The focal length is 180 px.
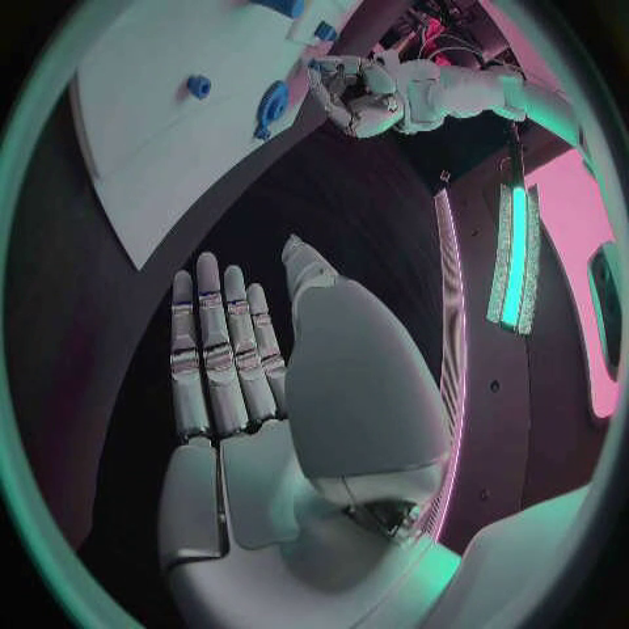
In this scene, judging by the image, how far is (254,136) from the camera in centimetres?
22.3

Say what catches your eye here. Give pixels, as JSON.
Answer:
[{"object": "palm", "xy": [249, 395]}]

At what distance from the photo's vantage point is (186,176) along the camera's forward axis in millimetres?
144

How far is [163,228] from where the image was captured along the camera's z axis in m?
0.15
